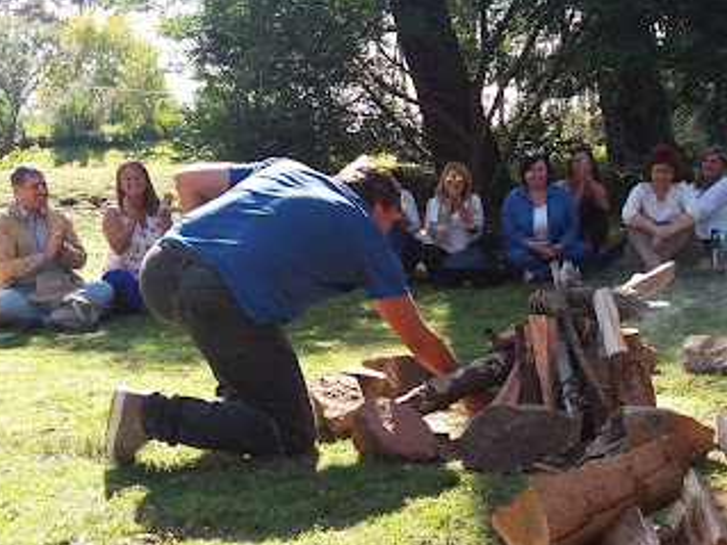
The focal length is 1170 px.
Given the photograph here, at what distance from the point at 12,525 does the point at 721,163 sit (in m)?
7.47

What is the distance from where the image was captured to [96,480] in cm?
469

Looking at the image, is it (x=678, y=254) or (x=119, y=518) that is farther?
(x=678, y=254)

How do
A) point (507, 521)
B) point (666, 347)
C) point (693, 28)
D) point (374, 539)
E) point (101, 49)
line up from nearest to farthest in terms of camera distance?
point (507, 521)
point (374, 539)
point (666, 347)
point (693, 28)
point (101, 49)

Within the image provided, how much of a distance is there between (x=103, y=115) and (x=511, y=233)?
89.9 feet

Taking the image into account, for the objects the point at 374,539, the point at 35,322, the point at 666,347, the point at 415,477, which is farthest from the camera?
the point at 35,322

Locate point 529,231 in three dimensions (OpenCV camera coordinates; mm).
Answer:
(1418, -348, 9920)

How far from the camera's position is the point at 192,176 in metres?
5.47

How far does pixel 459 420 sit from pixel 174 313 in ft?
4.84

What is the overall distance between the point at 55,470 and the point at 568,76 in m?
8.72

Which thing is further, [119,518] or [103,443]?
[103,443]

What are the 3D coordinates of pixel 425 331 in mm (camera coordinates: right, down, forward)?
(260, 251, 4917)

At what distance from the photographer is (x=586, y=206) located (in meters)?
10.3

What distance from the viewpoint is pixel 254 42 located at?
38.8 ft

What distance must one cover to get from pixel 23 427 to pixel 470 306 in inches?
161

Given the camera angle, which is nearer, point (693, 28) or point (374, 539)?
point (374, 539)

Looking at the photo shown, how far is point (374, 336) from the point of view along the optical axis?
800 cm

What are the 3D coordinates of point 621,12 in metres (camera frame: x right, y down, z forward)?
(2.44, -2.46, 11.10)

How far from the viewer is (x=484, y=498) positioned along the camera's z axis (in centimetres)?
418

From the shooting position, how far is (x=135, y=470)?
4824 millimetres

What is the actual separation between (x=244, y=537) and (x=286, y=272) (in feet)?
3.99

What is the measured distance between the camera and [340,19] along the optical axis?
11.8 meters

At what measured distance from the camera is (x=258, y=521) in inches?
161
